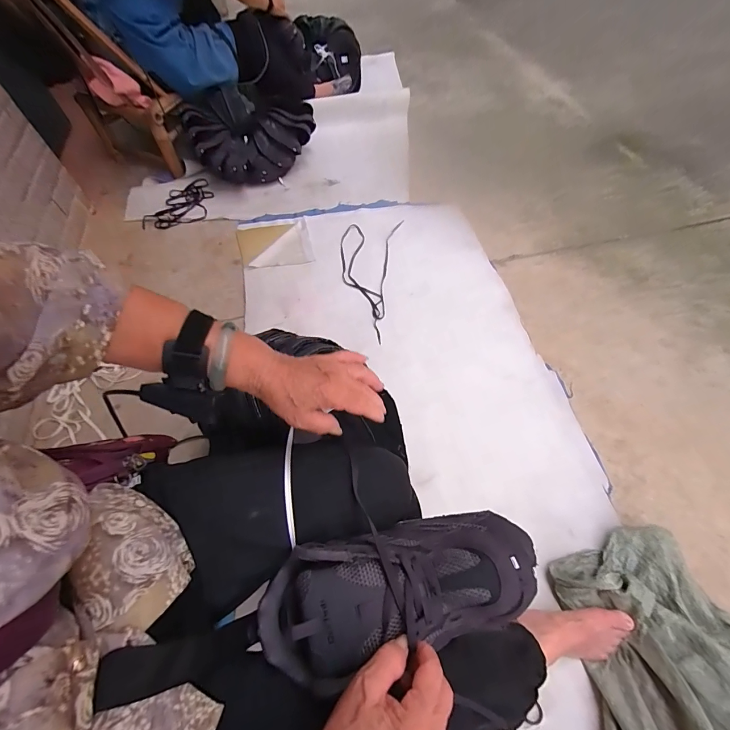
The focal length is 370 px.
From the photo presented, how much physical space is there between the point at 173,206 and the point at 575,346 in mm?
1393

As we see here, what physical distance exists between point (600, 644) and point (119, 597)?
0.750 metres

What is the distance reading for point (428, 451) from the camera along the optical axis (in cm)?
82.2

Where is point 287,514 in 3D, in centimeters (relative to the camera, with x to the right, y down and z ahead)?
(-7.9, 15.4, 37.4)

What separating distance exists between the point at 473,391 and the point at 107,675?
0.802 m

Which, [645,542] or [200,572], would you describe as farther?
[645,542]

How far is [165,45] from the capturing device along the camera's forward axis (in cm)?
119.3

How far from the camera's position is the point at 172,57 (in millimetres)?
1225

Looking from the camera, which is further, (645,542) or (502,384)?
(502,384)

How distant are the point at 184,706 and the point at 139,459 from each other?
234mm

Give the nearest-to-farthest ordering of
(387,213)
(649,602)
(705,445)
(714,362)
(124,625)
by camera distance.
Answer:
(124,625), (649,602), (705,445), (714,362), (387,213)

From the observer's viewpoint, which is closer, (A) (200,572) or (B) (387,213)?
(A) (200,572)

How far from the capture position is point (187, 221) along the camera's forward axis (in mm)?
1299

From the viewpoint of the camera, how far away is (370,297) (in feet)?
3.530

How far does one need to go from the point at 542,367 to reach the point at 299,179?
42.30 inches

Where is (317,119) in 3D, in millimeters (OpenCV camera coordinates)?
(-188, -977, 1489)

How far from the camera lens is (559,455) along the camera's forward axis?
0.822 metres

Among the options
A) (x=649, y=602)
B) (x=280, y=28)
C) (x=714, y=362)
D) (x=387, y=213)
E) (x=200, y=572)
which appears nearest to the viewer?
(x=200, y=572)

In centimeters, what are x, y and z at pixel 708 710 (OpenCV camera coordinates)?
(50.7, 51.0, 52.1)

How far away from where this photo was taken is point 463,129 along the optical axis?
4.872ft

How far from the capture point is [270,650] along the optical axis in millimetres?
333

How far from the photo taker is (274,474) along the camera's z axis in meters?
0.393

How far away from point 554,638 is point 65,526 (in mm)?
676
